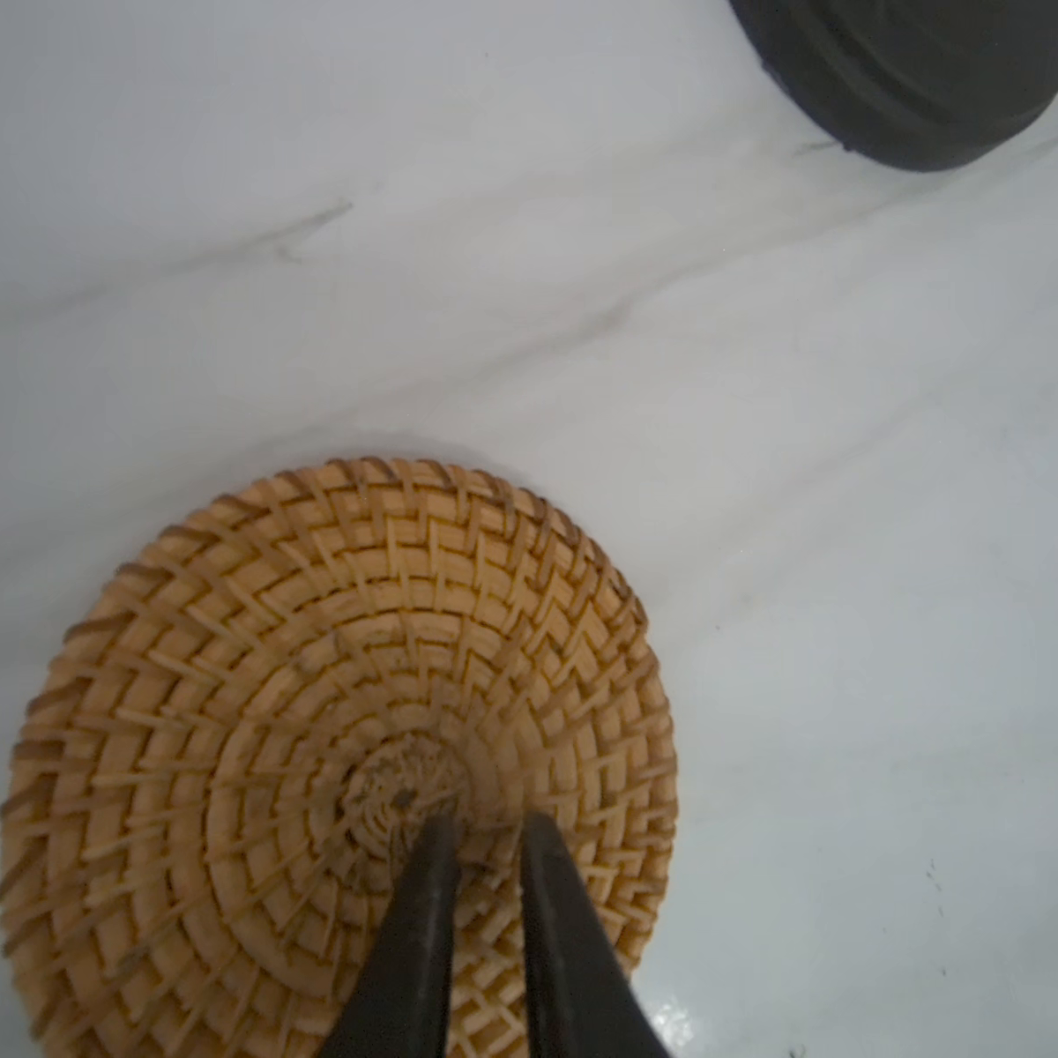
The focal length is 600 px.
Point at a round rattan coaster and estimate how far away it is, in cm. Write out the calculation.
Position in the image: (367, 651)
Edge pixels: (12, 758), (674, 758)
Span in the image = 674 - 12 = 662 px
Real span ≈ 10.6 cm
Depth = focal length × real span / span in the image = 600 × 10.6 / 662 = 9.6 cm
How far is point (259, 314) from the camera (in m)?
0.101
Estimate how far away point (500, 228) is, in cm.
11.6
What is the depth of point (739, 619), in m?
0.126
